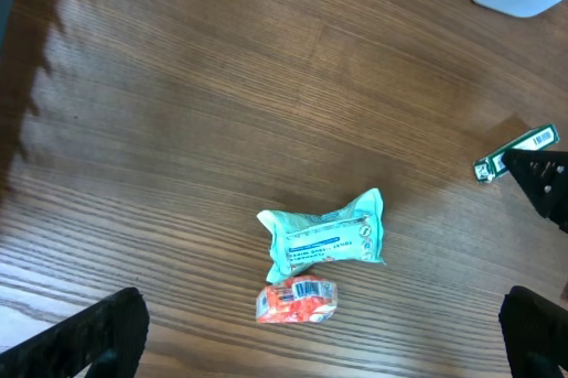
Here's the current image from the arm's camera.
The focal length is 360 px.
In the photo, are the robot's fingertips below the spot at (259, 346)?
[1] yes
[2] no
2
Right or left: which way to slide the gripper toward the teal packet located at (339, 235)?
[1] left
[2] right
2
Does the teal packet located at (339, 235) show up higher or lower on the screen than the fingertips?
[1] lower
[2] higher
2
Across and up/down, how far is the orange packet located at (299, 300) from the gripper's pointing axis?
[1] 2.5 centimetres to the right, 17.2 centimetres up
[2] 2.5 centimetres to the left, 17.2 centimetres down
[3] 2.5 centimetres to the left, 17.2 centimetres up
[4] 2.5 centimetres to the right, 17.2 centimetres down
2
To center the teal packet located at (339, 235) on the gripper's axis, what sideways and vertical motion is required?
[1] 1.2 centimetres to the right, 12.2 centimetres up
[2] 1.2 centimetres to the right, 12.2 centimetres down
2
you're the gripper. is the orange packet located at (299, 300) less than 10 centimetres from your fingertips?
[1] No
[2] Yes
1
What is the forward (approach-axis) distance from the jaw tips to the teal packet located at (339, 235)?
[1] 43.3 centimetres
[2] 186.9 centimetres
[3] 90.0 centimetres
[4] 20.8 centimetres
4
